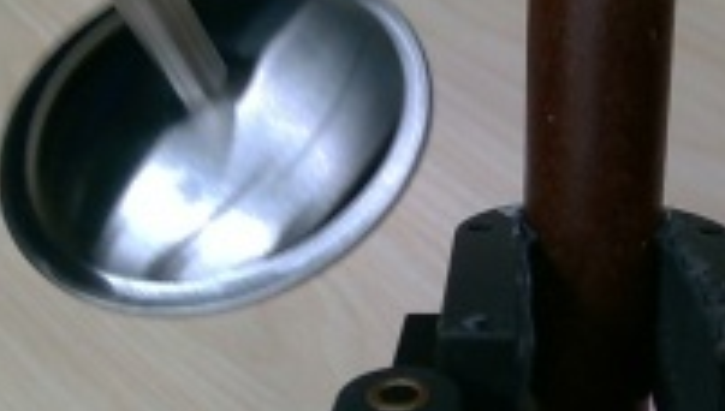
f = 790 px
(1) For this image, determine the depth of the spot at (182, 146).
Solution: approx. 28.1cm
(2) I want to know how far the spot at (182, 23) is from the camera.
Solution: approx. 24.8cm
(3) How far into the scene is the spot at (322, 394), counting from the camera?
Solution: approx. 23.0cm
